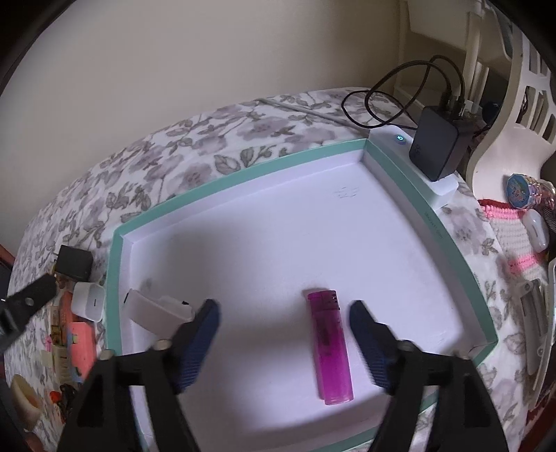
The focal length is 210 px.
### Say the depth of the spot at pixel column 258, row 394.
12.2 centimeters.

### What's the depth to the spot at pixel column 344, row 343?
12.5 centimeters.

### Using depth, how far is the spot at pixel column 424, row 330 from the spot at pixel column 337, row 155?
18.1 centimeters.

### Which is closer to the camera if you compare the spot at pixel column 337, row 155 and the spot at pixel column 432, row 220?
The spot at pixel column 432, row 220.

